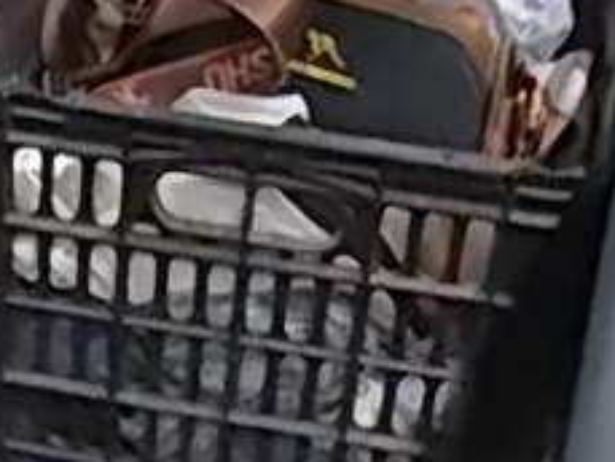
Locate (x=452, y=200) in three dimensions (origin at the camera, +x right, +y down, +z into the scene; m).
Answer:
(0.067, -0.014, 0.741)

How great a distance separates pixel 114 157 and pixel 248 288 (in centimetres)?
9.4

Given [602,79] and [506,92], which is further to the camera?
[602,79]

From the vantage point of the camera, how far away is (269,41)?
2.795 ft

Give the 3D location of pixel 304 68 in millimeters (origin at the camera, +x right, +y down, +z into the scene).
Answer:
(-1, -88, 864)

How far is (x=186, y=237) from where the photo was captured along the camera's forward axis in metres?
0.776

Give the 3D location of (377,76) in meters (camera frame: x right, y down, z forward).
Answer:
(0.039, -0.086, 0.891)

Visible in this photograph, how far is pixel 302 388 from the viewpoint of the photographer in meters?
0.810

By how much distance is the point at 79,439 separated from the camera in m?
0.845

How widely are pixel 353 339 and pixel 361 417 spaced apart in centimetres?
4.8

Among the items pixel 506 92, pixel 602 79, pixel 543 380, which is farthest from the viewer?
pixel 602 79

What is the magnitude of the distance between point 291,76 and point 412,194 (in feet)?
0.504

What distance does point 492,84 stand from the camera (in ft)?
2.787

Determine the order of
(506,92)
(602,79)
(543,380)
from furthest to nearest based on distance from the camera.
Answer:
(602,79)
(506,92)
(543,380)

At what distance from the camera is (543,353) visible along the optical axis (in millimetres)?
757

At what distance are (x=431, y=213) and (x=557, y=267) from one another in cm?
6.4

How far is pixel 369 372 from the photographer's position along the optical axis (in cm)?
81.4

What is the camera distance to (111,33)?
0.980m

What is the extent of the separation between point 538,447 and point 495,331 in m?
0.062

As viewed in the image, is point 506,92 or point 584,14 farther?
point 584,14

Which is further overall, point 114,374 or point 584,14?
point 584,14

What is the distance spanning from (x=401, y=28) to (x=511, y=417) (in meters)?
0.231

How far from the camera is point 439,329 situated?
80.1cm
